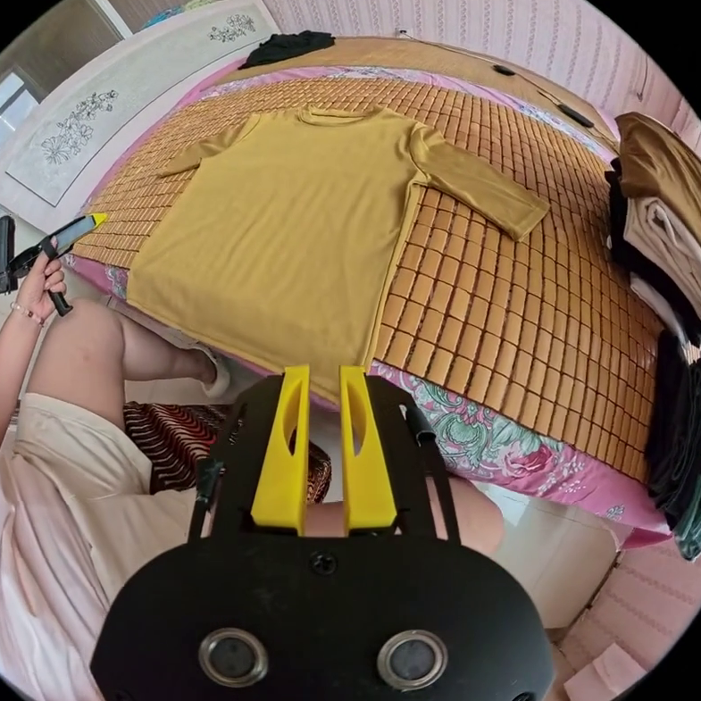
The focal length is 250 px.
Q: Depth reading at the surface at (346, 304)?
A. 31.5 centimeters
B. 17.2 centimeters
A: A
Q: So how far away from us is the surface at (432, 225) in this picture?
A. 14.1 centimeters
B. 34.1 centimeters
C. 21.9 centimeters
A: B
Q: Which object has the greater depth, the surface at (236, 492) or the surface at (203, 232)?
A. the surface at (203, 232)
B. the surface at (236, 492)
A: A
